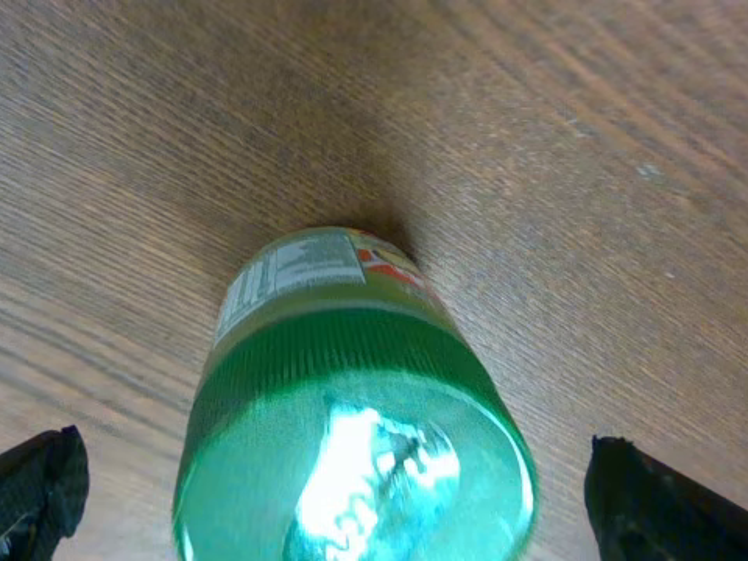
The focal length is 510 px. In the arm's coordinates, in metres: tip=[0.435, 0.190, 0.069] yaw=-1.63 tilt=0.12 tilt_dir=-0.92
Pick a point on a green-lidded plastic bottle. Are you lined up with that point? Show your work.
Green-lidded plastic bottle: at (356, 458)
Where the gripper would land: (321, 464)
Offset right in the image: about 0.006 m
Offset up in the image: about 0.004 m
Image right, in the arm's axes = (cos(yaw), sin(yaw)) = (cos(-1.63), sin(-1.63)) = (-0.059, -0.998)
Image up, in the arm's axes = (-sin(yaw), cos(yaw)) = (0.998, -0.059)
Move = offset right * image right + offset up * image up = 0.006 * (-0.059, -0.998) + 0.004 * (0.998, -0.059) = (0.004, -0.006) m
Target = tip + move = (0.435, 0.190) + (0.004, -0.006) = (0.439, 0.184) m
Length of the move = sqrt(0.004^2 + (-0.006)^2) = 0.007 m
Lined up (within 0.02 m)? 0.007 < 0.02, so yes
